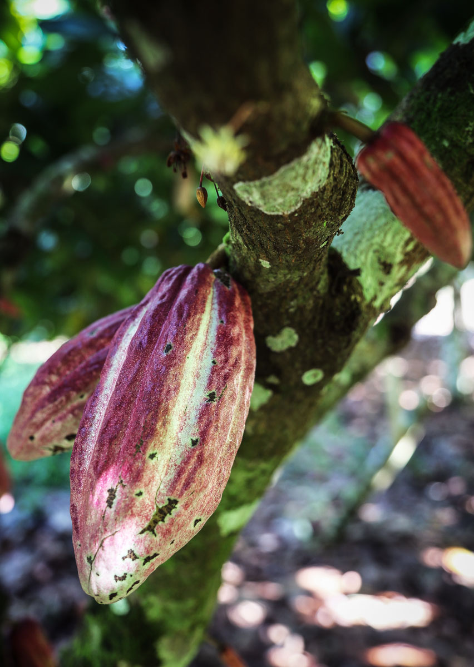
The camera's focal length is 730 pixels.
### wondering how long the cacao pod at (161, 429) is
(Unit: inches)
About 7.1 in.

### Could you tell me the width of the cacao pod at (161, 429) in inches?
About 3.1 in.

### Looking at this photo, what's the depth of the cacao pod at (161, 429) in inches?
About 14.6 in.

